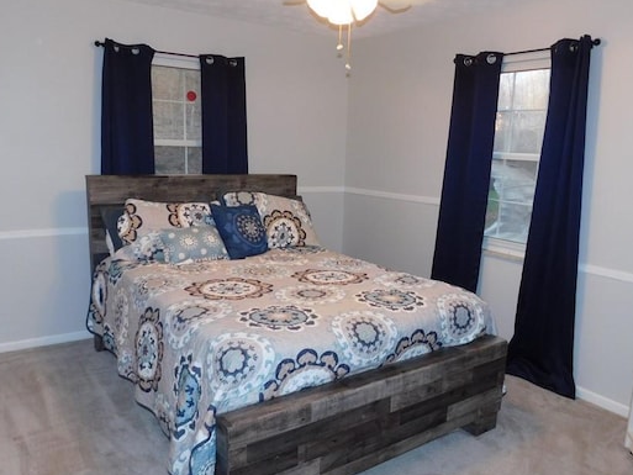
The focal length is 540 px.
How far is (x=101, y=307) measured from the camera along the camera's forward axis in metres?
3.40

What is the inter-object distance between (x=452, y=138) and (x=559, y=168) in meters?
0.86

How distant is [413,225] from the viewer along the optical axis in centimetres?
423

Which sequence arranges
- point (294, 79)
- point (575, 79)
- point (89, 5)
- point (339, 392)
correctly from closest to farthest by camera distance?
point (339, 392) → point (575, 79) → point (89, 5) → point (294, 79)

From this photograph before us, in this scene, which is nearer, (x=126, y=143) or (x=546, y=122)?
(x=546, y=122)

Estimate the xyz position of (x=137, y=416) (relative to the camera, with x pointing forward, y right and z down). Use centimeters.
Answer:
(279, -92, 92)

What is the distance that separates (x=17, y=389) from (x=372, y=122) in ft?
10.5

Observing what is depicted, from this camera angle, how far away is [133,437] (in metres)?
2.60

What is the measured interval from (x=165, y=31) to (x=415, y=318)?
275cm

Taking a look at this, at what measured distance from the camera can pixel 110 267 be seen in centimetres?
329

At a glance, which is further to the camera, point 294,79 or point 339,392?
point 294,79

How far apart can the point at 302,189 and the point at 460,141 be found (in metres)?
1.55

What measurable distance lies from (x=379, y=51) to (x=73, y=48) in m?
2.27

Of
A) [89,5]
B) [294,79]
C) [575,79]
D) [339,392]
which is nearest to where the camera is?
[339,392]

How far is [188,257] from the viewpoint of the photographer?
3.23 m

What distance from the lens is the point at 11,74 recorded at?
133 inches

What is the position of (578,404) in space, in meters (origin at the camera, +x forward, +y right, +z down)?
(3.00, 1.51, 0.96)

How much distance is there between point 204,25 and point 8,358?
2616 millimetres

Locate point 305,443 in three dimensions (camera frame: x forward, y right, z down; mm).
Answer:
(2019, -41, 780)

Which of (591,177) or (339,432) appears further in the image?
(591,177)

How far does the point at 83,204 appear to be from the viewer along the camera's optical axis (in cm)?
371

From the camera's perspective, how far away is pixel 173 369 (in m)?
2.23

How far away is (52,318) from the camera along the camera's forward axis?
12.2ft
